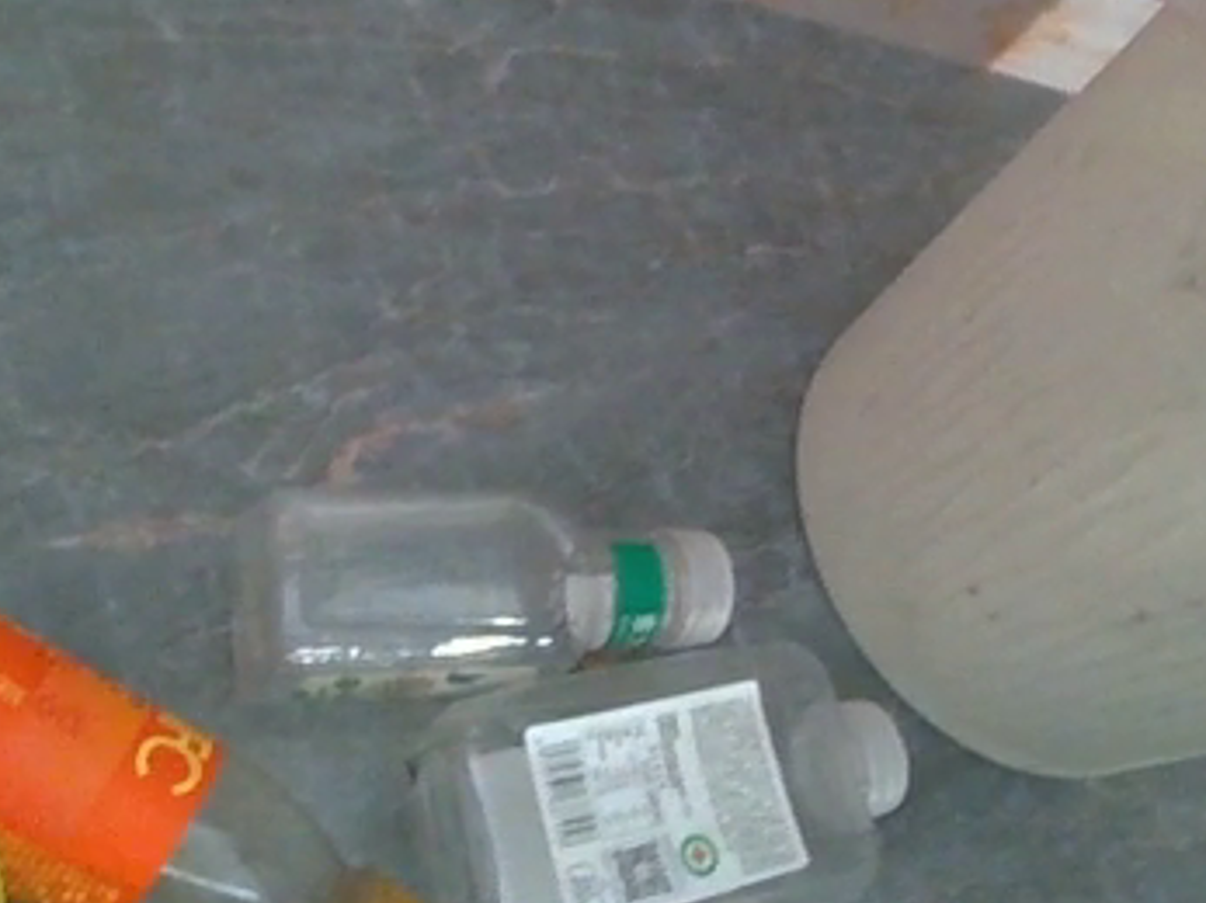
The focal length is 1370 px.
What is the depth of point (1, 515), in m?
0.42
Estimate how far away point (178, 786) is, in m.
0.35
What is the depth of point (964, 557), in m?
0.47
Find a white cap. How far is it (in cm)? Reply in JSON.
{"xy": [874, 727], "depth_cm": 47.0}
